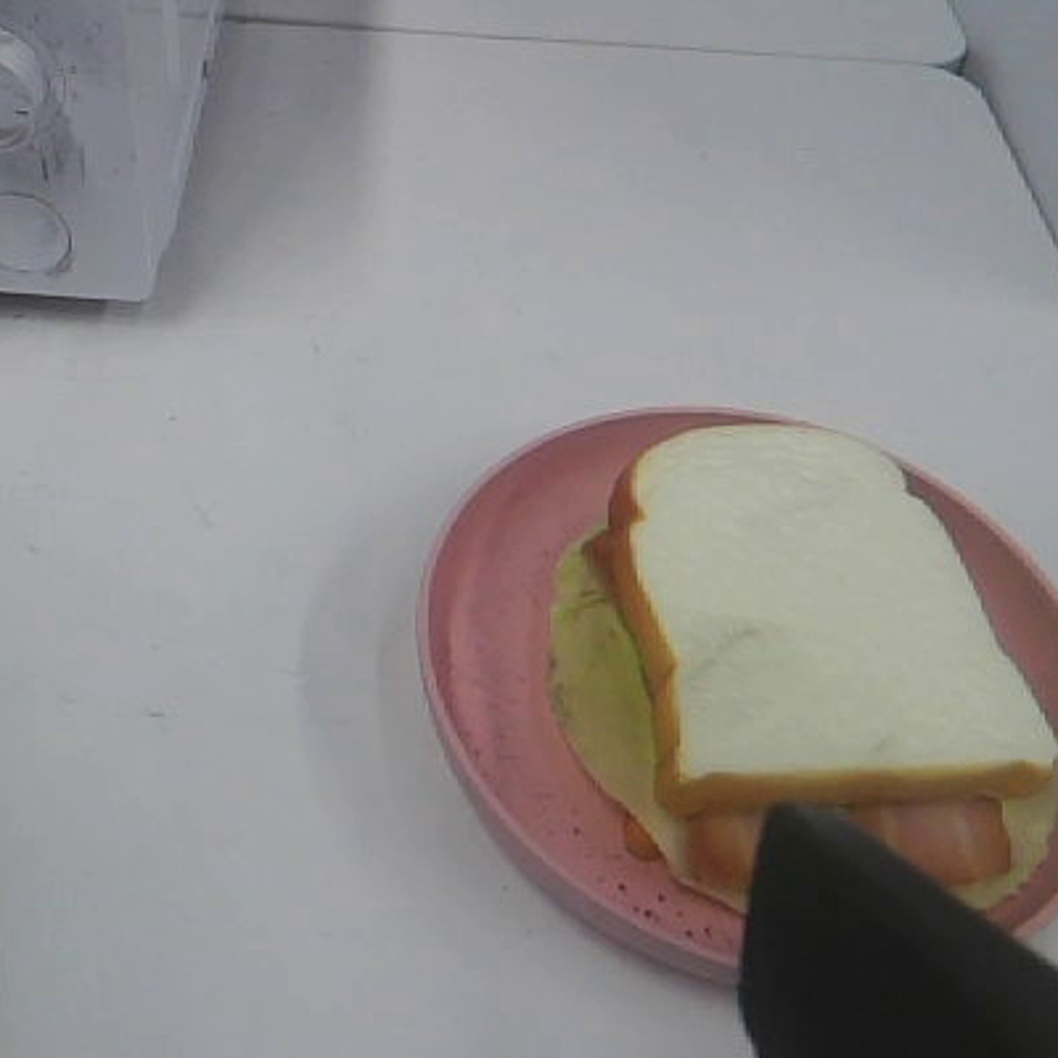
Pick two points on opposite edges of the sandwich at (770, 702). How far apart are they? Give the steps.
True size ~ 12.7 cm
Endpoints: (607, 790), (976, 593)
Size in pixels = sqrt((976 - 607)**2 + (790 - 593)**2) = 418 px
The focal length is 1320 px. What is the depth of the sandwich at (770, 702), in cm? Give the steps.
Depth = focal length * true size / size in pixels = 1320 * 12.7 / 418 = 40.1 cm
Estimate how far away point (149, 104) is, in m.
0.473
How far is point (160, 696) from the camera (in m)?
0.420
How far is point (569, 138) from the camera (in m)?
0.626
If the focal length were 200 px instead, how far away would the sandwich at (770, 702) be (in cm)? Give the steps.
Depth = focal length * true size / size in pixels = 200 * 12.7 / 418 = 6.1 cm
